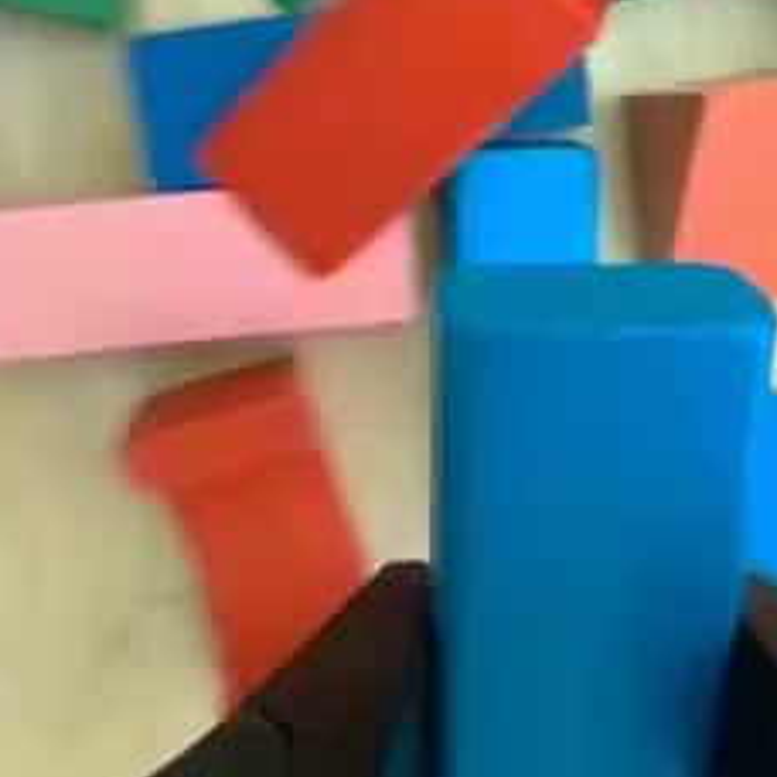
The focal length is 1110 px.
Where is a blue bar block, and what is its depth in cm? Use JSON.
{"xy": [604, 359], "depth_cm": 8.0}
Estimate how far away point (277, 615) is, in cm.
19.3
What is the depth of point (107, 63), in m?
0.182
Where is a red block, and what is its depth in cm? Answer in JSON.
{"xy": [461, 22], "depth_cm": 15.8}
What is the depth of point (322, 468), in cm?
18.7
